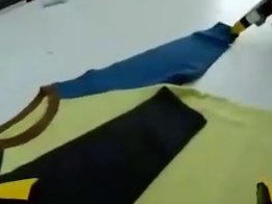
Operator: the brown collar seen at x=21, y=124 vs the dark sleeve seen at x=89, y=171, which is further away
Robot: The brown collar sits farther back.
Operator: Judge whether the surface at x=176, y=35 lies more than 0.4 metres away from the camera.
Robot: Yep
